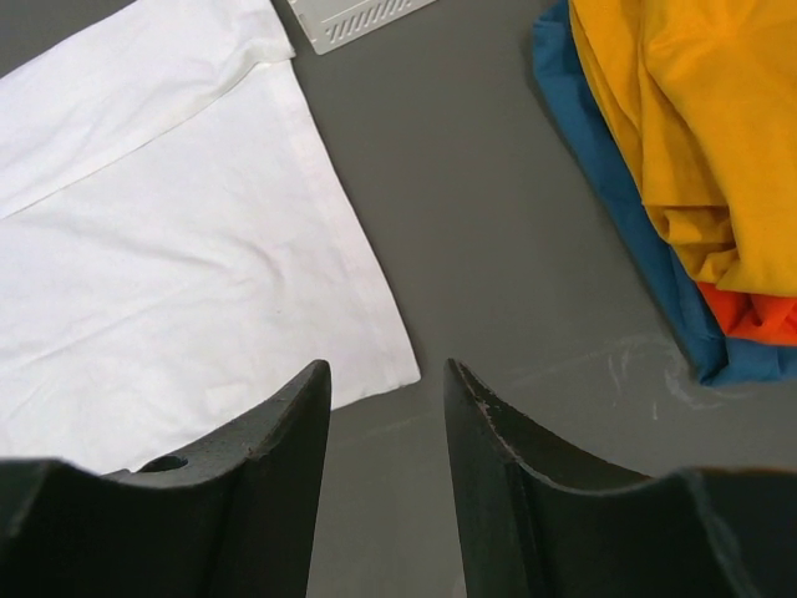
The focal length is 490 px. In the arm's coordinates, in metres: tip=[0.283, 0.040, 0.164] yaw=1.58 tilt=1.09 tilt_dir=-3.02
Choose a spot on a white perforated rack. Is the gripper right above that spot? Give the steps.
White perforated rack: pixel (333, 24)
Going straight down, the gripper lands at: (442, 386)
Gap right in the image ≈ -0.065 m
Gap up in the image ≈ 0.236 m
Image right, in the arm's axes = (cos(yaw), sin(yaw)) = (cos(1.58), sin(1.58)) = (-0.009, 1.000)
Image up, in the arm's axes = (-sin(yaw), cos(yaw)) = (-1.000, -0.009)
Move = gap right · image right + gap up · image up = -0.065 · (-0.009, 1.000) + 0.236 · (-1.000, -0.009) = (-0.235, -0.067) m
Goal = tip + move = (0.283, 0.040) + (-0.235, -0.067) = (0.048, -0.027) m
Length of the move = √((-0.235)² + (-0.067)²) = 0.244 m
Lined up (within 0.02 m)? 0.244 ≥ 0.02, so no
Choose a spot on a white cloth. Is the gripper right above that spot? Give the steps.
White cloth: pixel (187, 254)
Going straight down, the gripper lands at: (442, 386)
Gap right in the image ≈ -0.175 m
Gap up in the image ≈ 0.090 m
Image right, in the arm's axes = (cos(yaw), sin(yaw)) = (cos(1.58), sin(1.58)) = (-0.009, 1.000)
Image up, in the arm's axes = (-sin(yaw), cos(yaw)) = (-1.000, -0.009)
Move = gap right · image right + gap up · image up = -0.175 · (-0.009, 1.000) + 0.090 · (-1.000, -0.009) = (-0.088, -0.176) m
Goal = tip + move = (0.283, 0.040) + (-0.088, -0.176) = (0.195, -0.136) m
Length of the move = √((-0.088)² + (-0.176)²) = 0.197 m
Lined up (within 0.02 m)? 0.197 ≥ 0.02, so no
